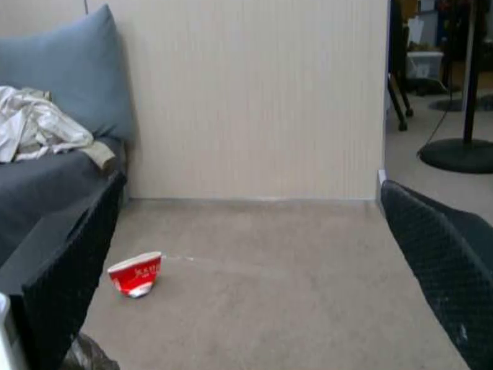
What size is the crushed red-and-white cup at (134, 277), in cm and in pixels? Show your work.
Real size ≈ 14.2 cm
Edge pixels: (114, 285), (160, 268)
Apparent size = √((160 - 114)² + (285 - 268)²) = 49 px
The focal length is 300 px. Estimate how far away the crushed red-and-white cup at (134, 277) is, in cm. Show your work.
Depth = focal length × real size / apparent size = 300 × 14.2 / 49 = 86.9 cm
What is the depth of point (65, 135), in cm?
123.3
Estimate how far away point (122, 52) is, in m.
1.380
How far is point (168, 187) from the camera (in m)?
1.499
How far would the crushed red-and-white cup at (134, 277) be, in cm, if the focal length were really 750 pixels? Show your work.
Depth = focal length × real size / apparent size = 750 × 14.2 / 49 = 217.3 cm
